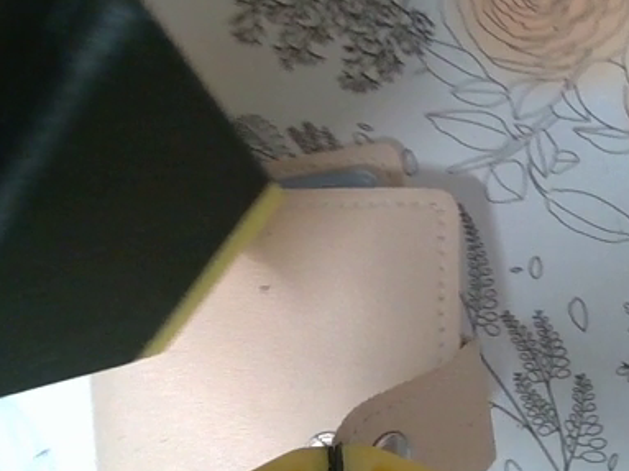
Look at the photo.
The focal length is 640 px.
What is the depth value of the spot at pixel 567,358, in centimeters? 13.4 centimeters.
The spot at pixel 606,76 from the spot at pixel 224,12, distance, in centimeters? 8.3 centimeters.
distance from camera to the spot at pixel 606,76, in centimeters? 13.0 centimeters.
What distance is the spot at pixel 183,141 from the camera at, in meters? 0.075 meters.
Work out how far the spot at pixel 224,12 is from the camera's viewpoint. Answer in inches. 5.6 inches.
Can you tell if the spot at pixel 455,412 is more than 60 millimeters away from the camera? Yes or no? Yes.
